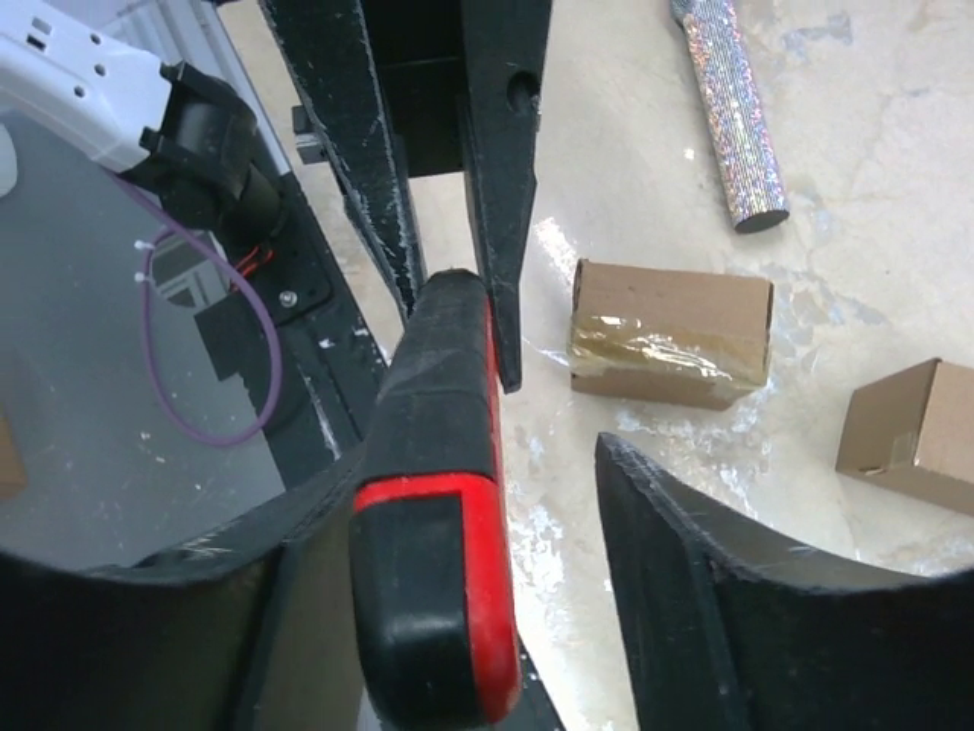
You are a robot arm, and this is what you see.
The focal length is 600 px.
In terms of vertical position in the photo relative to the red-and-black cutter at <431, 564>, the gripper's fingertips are further up.
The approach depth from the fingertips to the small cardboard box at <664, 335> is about 153 mm.
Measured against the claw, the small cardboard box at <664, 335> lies right.
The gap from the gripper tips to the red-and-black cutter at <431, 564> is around 93 mm.
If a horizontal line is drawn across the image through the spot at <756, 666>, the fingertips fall above it.
